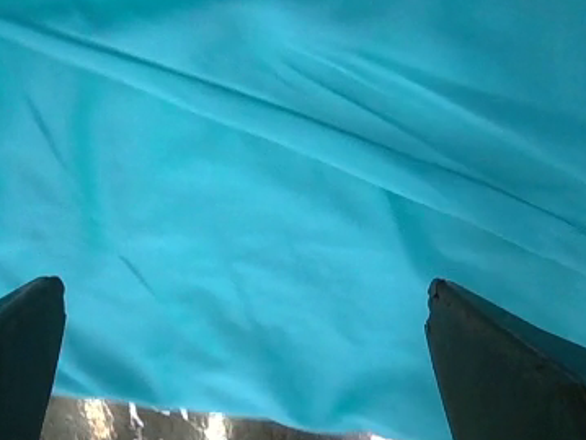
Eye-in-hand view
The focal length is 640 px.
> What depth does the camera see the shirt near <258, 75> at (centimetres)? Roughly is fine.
roughly 25 centimetres
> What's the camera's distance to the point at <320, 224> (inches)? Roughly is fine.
roughly 11 inches
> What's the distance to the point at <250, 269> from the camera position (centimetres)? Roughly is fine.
roughly 30 centimetres
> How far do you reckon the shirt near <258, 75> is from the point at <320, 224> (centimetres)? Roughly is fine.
roughly 7 centimetres
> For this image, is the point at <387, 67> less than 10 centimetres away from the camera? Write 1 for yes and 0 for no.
0
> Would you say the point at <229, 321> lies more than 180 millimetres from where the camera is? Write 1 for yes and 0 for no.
1
